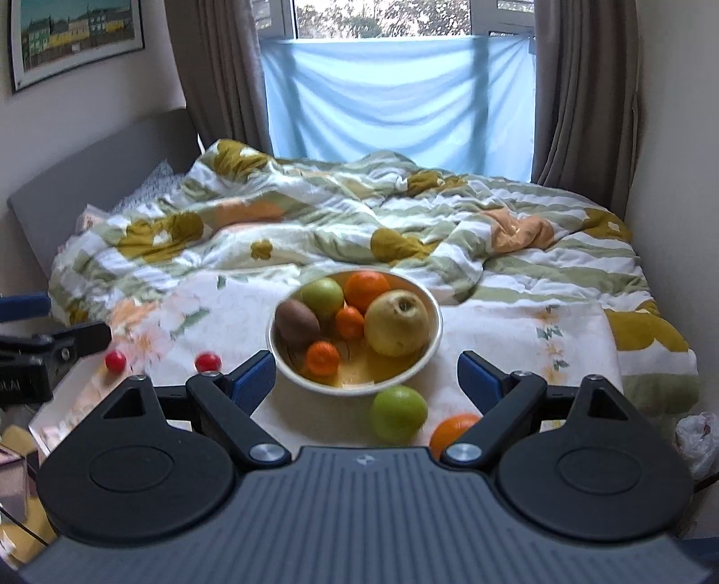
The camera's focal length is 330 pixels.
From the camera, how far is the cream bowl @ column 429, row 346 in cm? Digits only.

34.0

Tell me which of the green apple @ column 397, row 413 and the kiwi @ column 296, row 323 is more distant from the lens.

kiwi

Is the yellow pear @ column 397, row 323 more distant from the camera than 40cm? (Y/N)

N

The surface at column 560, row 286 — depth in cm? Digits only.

69.6

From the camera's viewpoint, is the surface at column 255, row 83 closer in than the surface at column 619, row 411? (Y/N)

N

